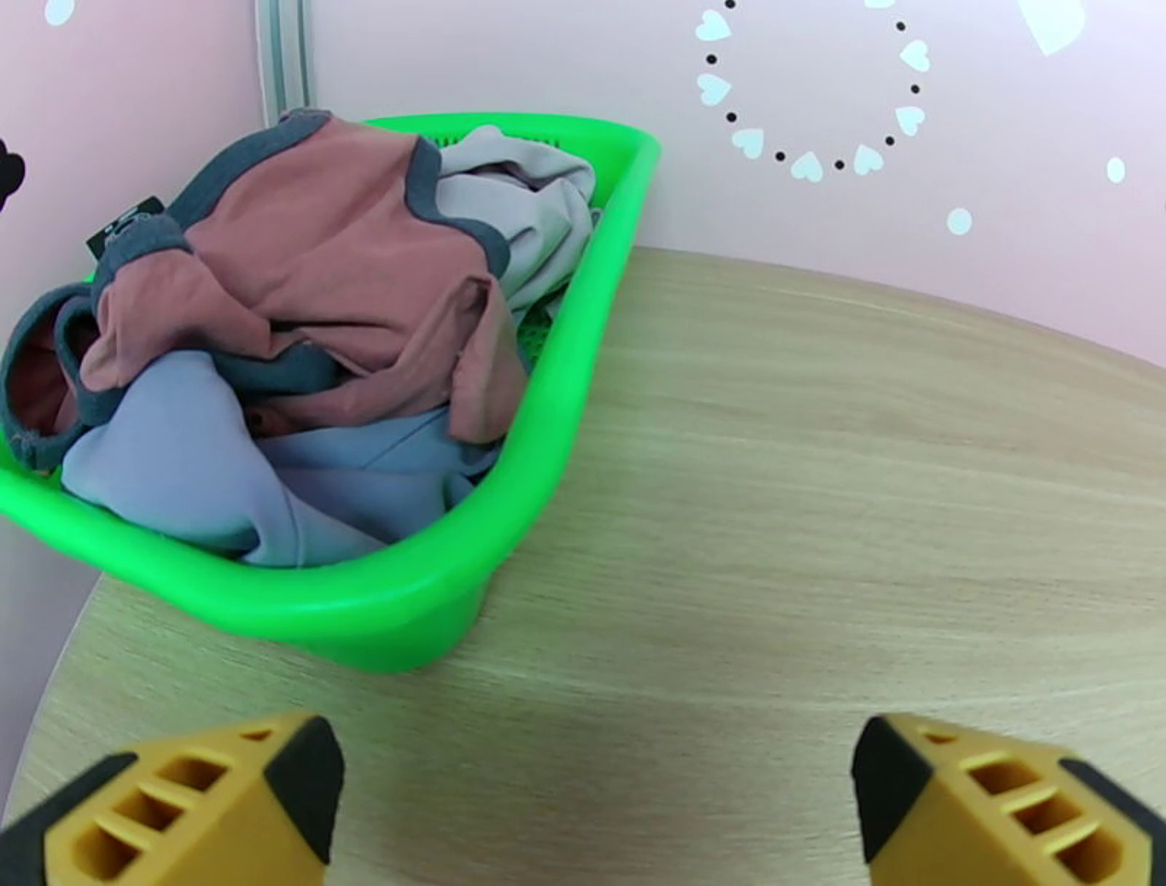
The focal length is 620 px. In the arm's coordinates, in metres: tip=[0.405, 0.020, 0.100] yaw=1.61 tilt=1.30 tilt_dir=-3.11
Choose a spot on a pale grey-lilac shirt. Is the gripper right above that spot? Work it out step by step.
Pale grey-lilac shirt: pixel (532, 204)
Spot straight below the gripper: (588, 848)
Gap right in the image: about -0.028 m
Gap up in the image: about 0.234 m
Image right, in the arm's axes = (cos(yaw), sin(yaw)) = (cos(1.61), sin(1.61)) = (-0.039, 0.999)
Image up, in the arm's axes = (-sin(yaw), cos(yaw)) = (-0.999, -0.039)
Move = gap right * image right + gap up * image up = -0.028 * (-0.039, 0.999) + 0.234 * (-0.999, -0.039) = (-0.233, -0.037) m
New position = tip + move = (0.405, 0.020) + (-0.233, -0.037) = (0.172, -0.017) m
Distance to move = sqrt((-0.233)^2 + (-0.037)^2) = 0.236 m
Lined up (within 0.02 m)? 0.236 >= 0.02, so no
